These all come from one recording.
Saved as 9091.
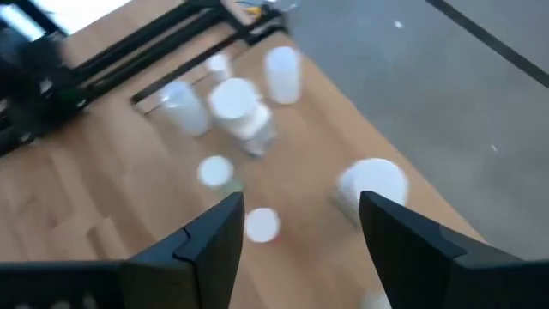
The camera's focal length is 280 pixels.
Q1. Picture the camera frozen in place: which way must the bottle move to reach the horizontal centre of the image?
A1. Right

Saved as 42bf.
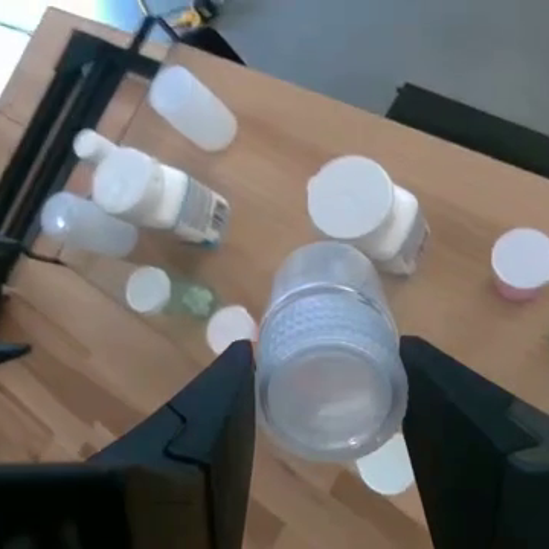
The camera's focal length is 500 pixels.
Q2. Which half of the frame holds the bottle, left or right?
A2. Left

